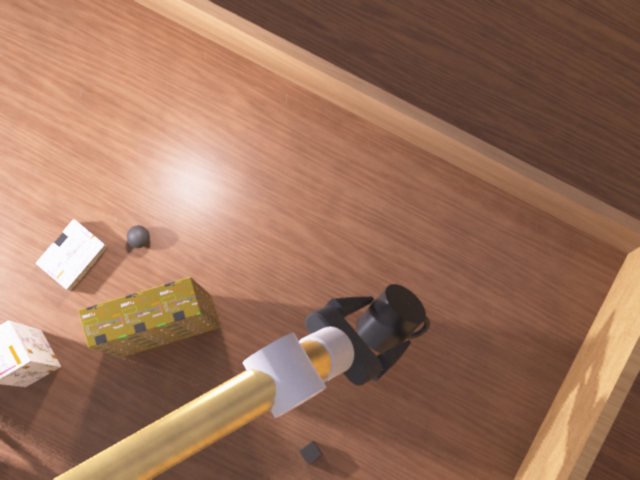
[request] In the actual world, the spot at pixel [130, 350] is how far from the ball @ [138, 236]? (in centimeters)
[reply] 20 cm
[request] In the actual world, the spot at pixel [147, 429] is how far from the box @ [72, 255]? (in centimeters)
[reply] 62 cm
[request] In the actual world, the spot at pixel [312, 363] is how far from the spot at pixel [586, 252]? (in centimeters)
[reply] 68 cm
